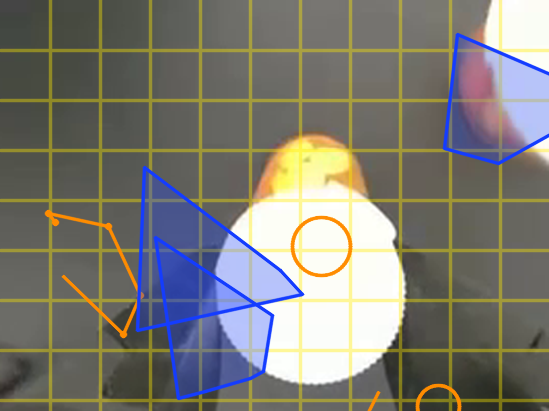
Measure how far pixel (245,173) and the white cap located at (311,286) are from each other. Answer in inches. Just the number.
3.9
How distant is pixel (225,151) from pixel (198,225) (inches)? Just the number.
0.9
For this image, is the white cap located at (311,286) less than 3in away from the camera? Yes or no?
no
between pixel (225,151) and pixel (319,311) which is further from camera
pixel (225,151)
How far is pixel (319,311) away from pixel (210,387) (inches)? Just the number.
0.7
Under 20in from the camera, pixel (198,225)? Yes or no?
yes
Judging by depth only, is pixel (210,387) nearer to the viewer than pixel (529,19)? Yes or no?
yes
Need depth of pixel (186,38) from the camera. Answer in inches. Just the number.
7.3
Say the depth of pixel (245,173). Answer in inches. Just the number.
7.4
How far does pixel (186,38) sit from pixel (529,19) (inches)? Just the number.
4.0
